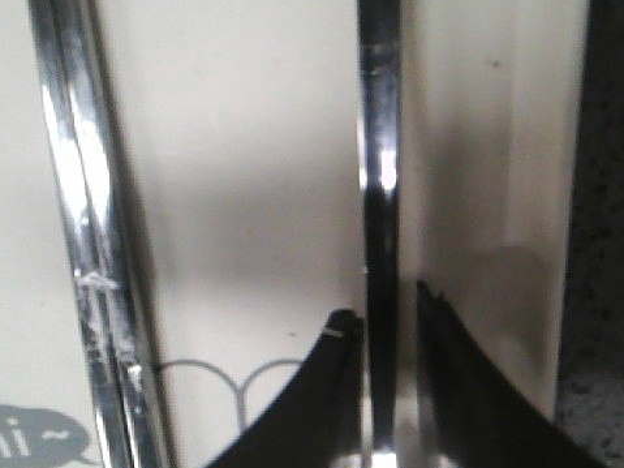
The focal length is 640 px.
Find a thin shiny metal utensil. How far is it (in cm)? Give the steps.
Position in the image: (117, 355)
Edges: (59, 198), (116, 189)
Size in pixels = sqrt((116 - 59)**2 + (198 - 189)**2) = 58 px
Physical size ~ 1.1 cm
Distance from the camera = focal length * physical size / size in pixels = 640 * 1.1 / 58 = 12.1 cm
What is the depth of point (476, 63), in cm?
11.3
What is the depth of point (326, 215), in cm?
12.3
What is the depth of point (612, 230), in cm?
12.3
